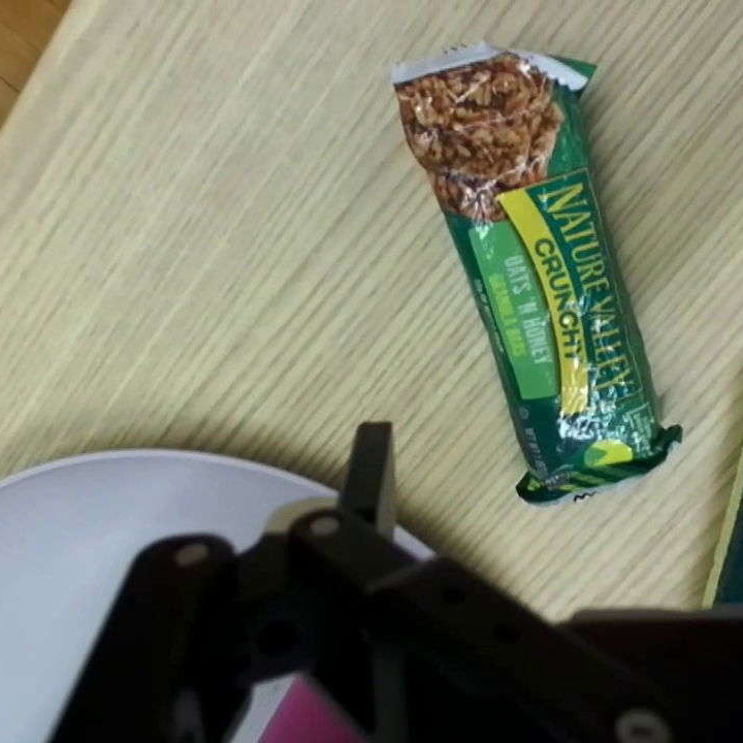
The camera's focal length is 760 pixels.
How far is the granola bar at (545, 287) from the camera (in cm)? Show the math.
Physical size: about 13.1 cm
Opposite edges: (484, 44), (596, 491)
Size in pixels = sqrt((596 - 484)^2 + (491 - 44)^2) = 461 px
Depth = focal length * physical size / size in pixels = 760 * 13.1 / 461 = 21.6 cm
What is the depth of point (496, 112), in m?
0.20
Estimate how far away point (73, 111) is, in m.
0.24
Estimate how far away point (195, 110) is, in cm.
23.3
